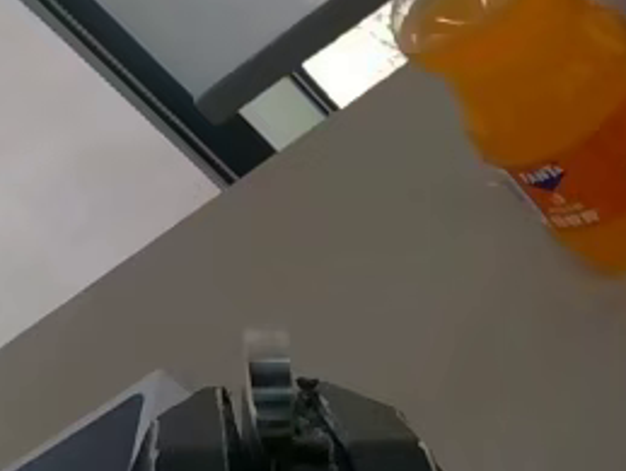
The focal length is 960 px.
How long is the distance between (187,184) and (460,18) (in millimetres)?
613

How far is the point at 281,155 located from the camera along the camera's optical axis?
627 millimetres

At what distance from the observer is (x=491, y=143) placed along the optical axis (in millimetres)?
339

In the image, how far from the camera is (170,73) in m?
0.822

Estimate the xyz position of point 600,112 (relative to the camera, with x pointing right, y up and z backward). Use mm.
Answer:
(91, 39, -327)

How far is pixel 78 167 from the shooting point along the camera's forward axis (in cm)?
87.6

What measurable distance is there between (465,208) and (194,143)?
43.5 centimetres

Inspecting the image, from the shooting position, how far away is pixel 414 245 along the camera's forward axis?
1.511 ft

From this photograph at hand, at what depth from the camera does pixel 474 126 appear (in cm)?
33.8

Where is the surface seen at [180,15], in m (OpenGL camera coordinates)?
(-0.111, 0.181, -0.790)

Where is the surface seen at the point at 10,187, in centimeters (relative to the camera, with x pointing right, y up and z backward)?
(-28.6, 4.6, -88.0)

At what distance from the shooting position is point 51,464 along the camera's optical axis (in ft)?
1.572

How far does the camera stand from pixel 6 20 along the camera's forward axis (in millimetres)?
804

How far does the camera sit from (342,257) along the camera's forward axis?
49.6 cm
